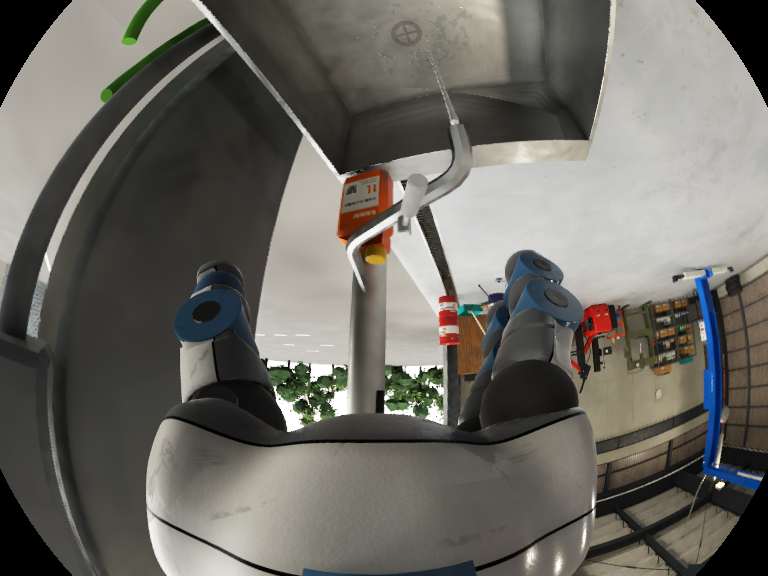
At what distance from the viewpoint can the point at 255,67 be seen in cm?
23.4

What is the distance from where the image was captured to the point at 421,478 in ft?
0.086

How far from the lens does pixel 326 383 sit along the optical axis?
28.680 m

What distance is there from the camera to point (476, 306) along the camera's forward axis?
419.8 centimetres

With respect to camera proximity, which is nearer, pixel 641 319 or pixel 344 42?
pixel 344 42

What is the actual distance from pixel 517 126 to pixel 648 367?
27.307 ft

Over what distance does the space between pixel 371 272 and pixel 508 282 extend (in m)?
0.492

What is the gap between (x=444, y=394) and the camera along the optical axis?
5.650m

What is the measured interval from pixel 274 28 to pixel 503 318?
54.2cm

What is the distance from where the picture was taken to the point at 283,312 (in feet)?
16.594

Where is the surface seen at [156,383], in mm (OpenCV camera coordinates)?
(-306, 128, 230)

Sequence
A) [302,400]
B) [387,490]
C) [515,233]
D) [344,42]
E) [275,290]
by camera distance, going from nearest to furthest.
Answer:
[387,490] < [344,42] < [515,233] < [275,290] < [302,400]

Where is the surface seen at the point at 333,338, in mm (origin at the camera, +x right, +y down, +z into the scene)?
(-1700, 1700, 8385)

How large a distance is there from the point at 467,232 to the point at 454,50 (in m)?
1.834

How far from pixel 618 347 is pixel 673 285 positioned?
2342 millimetres

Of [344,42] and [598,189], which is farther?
[598,189]

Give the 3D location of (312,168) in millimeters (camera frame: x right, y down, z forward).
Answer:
(-445, -743, 1430)

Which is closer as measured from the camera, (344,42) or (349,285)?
(344,42)

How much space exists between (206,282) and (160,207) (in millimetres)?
324

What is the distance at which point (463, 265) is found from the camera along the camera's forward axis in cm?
274.6

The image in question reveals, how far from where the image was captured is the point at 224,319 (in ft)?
0.227

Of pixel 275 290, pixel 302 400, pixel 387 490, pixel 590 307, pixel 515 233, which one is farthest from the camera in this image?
pixel 302 400

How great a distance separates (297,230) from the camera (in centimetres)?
211.9
